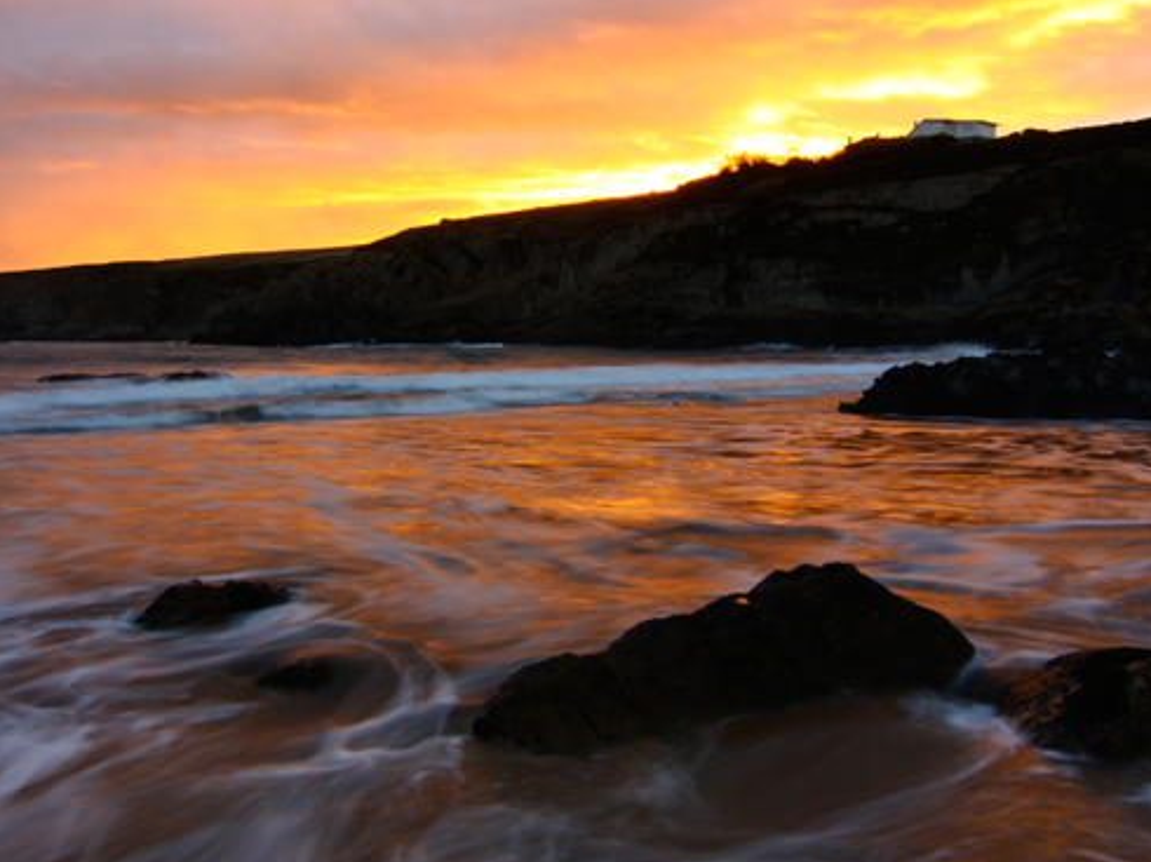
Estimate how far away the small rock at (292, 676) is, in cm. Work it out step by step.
Opposite edges: (257, 678), (338, 673)
Physical span ≈ 26.2 cm
Apparent span = √((338 - 257)² + (678 - 673)²) = 81 px
Focal length ≈ 970 px
Distance from the camera = focal length × physical span / apparent span = 970 × 26.2 / 81 = 313.8 cm
